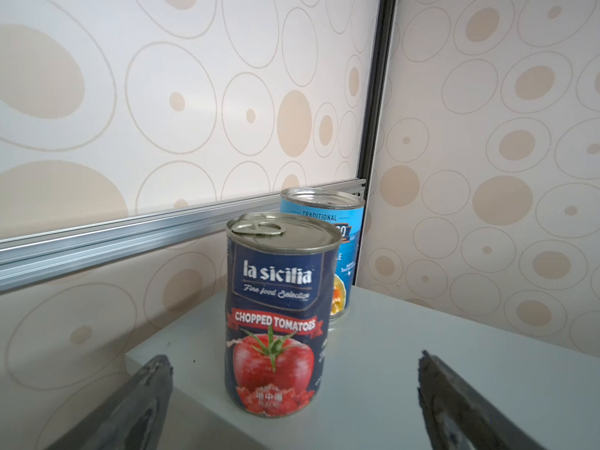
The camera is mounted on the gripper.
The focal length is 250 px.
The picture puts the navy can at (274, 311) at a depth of 14.2 cm.
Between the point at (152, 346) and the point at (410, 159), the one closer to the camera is the point at (152, 346).
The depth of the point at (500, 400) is 18.7 cm.
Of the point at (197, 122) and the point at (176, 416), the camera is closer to the point at (176, 416).
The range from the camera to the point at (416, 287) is 72.1 cm.
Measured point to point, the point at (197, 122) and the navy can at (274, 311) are 25.3 cm apart.
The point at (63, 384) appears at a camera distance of 25.1 cm.
